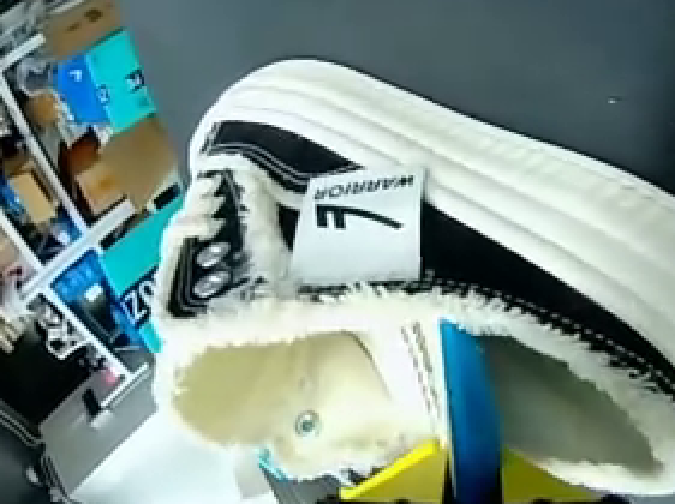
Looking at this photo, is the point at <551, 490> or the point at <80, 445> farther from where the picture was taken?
point at <80, 445>
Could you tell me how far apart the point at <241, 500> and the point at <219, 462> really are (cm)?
34.0
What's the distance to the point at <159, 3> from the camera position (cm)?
32.2
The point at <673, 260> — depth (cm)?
9.0
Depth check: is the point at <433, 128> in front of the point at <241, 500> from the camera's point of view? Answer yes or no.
yes
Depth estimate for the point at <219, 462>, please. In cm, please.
356.9
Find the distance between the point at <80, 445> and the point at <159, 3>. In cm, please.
393.9
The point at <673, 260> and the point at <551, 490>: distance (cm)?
5.5
